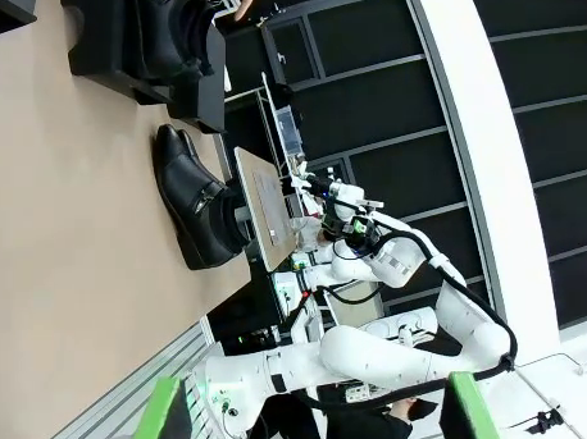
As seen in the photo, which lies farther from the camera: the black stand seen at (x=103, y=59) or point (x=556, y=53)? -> Point (x=556, y=53)
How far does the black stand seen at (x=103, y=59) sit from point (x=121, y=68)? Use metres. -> 0.029 metres
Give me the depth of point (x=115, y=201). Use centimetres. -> 61.3 centimetres
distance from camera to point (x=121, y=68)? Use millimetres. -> 575 millimetres
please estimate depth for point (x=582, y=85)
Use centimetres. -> 468.3 centimetres
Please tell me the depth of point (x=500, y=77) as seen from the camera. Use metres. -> 4.605 metres
